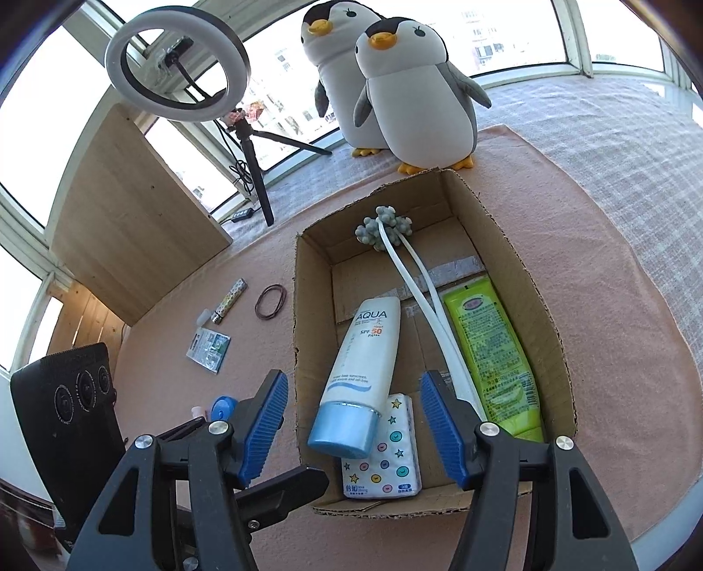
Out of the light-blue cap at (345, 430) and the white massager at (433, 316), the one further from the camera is the white massager.
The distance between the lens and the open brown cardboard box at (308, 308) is 0.241 meters.
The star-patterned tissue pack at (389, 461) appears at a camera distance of 0.158 meters.
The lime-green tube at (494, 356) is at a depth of 0.175 meters.
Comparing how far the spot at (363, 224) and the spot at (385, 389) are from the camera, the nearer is the spot at (385, 389).
